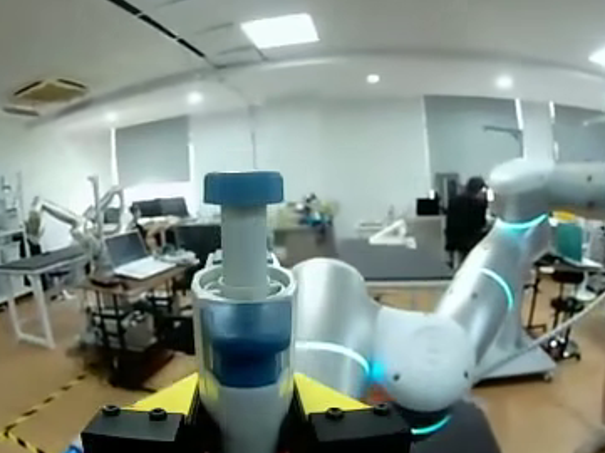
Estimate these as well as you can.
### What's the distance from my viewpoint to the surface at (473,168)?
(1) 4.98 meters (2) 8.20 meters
(1)

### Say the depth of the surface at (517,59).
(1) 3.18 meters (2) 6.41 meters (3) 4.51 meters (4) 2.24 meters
(1)

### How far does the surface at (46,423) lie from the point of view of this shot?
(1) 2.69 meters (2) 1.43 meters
(2)

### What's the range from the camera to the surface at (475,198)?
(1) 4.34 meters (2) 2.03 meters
(1)

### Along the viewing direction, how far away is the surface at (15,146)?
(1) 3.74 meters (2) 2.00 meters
(1)

